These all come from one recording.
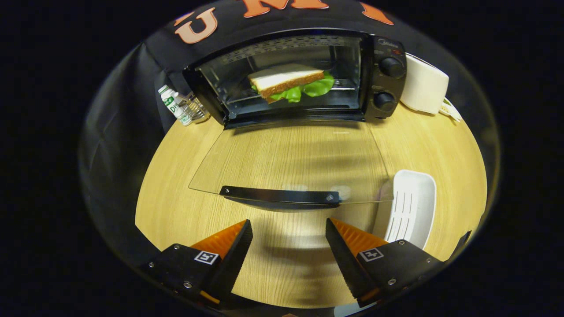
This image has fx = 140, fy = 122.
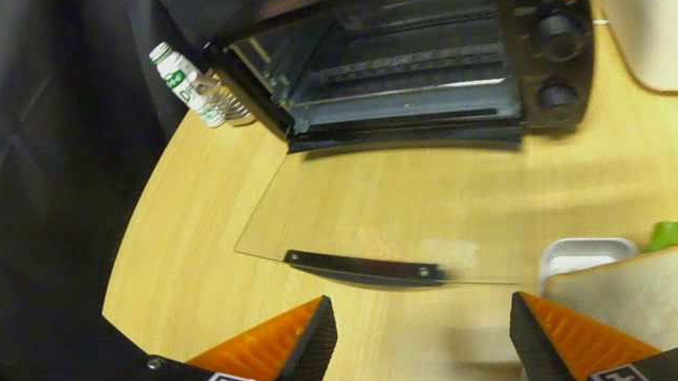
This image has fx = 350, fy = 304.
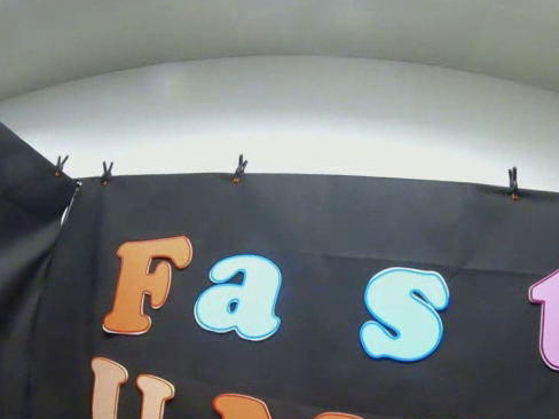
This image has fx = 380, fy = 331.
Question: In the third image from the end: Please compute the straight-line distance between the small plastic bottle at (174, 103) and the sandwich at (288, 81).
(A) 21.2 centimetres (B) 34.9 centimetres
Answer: B

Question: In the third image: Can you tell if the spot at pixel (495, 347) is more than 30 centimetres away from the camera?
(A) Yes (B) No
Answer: A

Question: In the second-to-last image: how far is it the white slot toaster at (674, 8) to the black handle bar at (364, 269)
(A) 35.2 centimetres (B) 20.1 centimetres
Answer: A

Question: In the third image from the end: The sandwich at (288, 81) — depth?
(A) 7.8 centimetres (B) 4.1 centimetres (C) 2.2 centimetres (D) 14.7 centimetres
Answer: D

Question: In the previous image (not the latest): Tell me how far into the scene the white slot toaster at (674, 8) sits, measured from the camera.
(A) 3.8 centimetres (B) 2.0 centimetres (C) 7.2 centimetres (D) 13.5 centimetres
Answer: D

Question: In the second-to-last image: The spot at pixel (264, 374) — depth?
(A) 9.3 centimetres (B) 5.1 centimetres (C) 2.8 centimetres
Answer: A

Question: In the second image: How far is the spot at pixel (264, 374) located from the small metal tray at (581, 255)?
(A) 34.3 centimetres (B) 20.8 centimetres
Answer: B

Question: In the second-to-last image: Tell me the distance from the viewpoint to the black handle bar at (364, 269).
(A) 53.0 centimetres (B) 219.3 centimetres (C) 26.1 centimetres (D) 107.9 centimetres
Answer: C

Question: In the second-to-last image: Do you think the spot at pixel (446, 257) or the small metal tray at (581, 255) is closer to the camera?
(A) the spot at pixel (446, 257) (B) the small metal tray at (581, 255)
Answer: B

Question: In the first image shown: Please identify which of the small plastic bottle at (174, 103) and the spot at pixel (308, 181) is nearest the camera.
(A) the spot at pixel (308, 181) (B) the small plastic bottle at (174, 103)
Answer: A

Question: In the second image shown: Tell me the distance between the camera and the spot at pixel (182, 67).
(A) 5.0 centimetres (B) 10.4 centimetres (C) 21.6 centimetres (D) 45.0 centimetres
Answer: D

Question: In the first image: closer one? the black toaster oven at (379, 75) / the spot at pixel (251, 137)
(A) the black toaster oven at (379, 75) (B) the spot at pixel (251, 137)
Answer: A

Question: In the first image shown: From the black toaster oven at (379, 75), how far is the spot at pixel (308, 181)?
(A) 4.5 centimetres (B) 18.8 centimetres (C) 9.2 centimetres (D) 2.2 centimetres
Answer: B

